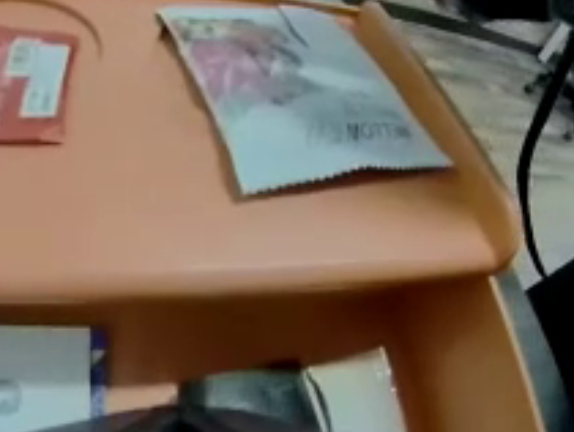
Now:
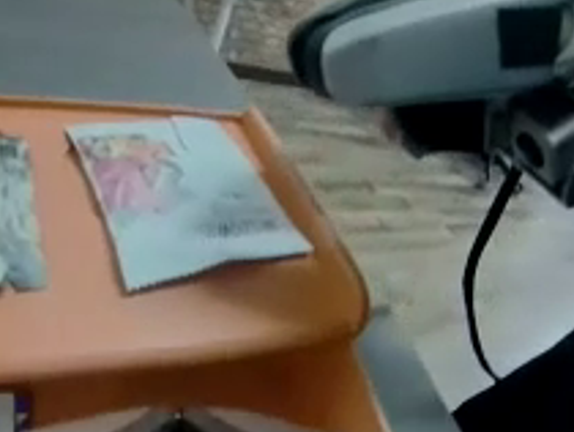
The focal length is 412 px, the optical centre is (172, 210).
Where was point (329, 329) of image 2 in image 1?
[472, 260]
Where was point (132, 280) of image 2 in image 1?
[247, 182]
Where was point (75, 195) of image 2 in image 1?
[171, 84]
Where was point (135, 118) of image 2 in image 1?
[236, 4]
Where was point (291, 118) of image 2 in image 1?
hidden
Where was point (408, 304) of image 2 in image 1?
hidden
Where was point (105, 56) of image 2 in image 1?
out of view
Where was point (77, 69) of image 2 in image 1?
out of view
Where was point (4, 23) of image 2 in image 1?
out of view
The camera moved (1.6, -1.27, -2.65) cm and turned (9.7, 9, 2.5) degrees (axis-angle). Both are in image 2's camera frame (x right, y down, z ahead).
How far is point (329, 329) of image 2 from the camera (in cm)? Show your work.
Same point in image 1: (472, 260)
Lens distortion: too large to triangulate
Depth by eye ~ 14.6 cm
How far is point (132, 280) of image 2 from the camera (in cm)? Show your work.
Same point in image 1: (247, 182)
Lens distortion: small
Corrected for the turn = (247, 182) rotated by (-9.7, -9, -2.5) degrees = (182, 250)
Disparity in x = 182 - 132 = 50 px
Pixels from centre = 182 - 172 = 10 px
Depth = (focal length * move right - pixels from centre * move ahead) / disparity = (412 * 1.6 - 10 * (-2.65)) / 50 = (659.2 - (-26.5)) / 50 = 685.7 / 50 = 13.7 cm
